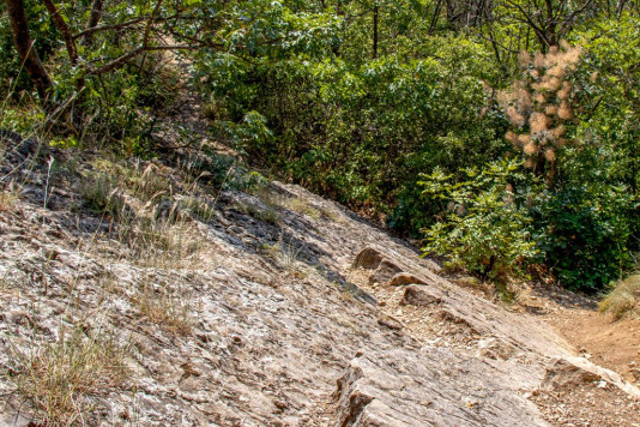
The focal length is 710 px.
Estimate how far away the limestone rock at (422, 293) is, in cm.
601.2
